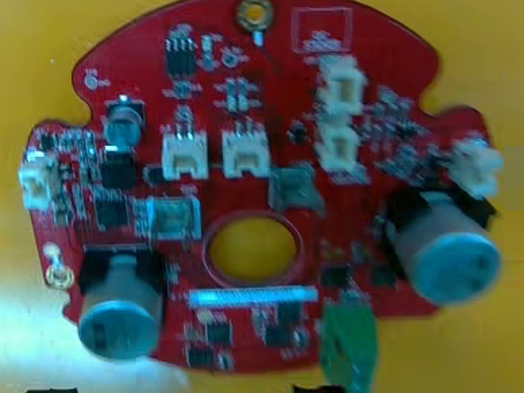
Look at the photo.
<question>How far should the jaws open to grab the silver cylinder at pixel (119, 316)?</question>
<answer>15 mm</answer>
